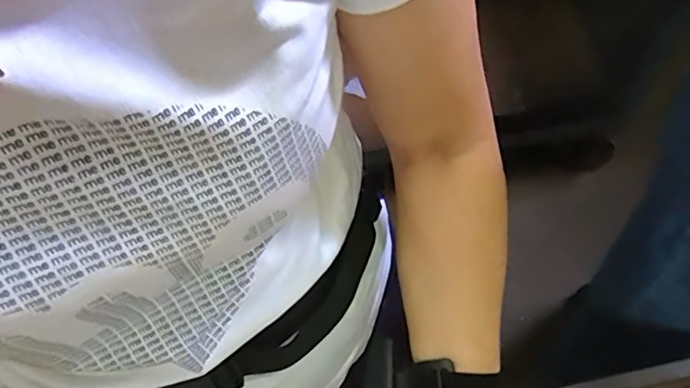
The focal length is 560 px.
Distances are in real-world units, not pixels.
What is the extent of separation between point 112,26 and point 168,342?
171 millimetres

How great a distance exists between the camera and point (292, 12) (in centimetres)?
21.6

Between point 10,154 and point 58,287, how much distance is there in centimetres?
5.7

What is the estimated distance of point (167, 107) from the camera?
0.201 meters

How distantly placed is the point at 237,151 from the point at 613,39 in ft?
4.609

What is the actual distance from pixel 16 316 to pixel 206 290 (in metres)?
0.096

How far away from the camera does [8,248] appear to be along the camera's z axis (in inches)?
8.16

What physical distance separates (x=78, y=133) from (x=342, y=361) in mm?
287

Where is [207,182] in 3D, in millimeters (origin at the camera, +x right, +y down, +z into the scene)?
(-54, -4, 225)

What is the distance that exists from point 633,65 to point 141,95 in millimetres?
1418

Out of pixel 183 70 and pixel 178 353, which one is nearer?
pixel 183 70

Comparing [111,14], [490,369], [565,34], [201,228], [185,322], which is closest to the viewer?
[111,14]

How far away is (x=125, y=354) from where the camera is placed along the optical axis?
0.951 ft

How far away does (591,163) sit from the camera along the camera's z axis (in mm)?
1493

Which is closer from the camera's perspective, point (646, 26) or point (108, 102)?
point (108, 102)

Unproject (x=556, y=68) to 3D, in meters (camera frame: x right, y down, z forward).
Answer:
(0.577, -0.336, 1.538)

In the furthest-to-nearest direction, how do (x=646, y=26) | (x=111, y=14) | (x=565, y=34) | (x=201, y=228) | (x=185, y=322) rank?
(x=565, y=34), (x=646, y=26), (x=185, y=322), (x=201, y=228), (x=111, y=14)

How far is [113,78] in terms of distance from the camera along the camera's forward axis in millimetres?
190

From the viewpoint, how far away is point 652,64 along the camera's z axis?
131.0cm

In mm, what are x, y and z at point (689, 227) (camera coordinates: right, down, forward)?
(335, 34, 527)

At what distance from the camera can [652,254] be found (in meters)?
0.561

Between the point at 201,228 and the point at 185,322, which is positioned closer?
the point at 201,228

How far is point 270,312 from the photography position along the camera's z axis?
1.117 ft
